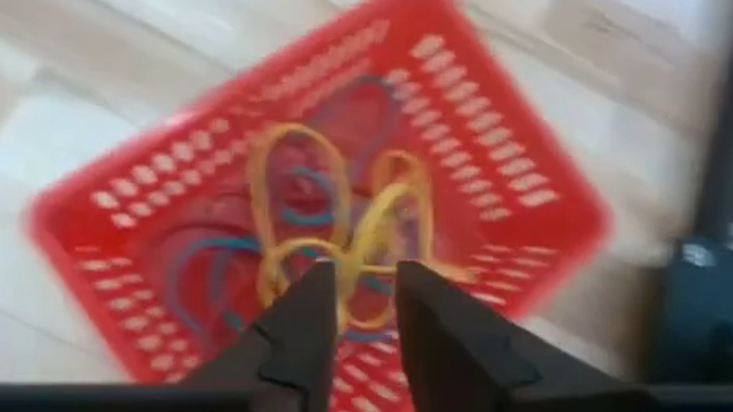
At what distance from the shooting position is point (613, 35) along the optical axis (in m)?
0.28

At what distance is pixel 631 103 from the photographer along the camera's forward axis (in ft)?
0.90

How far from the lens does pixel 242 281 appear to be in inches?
7.77

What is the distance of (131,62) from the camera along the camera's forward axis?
20.0 cm

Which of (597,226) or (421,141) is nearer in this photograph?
(597,226)

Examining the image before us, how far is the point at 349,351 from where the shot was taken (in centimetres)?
20.1

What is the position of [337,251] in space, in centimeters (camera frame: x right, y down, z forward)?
(-1.2, 1.9, 21.0)

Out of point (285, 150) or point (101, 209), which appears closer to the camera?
point (101, 209)

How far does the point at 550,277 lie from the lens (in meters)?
0.18

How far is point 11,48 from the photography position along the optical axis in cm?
18.6

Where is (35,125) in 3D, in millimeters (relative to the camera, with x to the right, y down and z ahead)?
(-127, -31, 185)

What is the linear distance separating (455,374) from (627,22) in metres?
0.27

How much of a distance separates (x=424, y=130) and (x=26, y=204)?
0.527ft

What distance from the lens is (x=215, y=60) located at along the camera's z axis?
21.1 cm

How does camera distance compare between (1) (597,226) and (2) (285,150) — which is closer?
(1) (597,226)

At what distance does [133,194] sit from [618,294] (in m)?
0.22

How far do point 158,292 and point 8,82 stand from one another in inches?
3.94

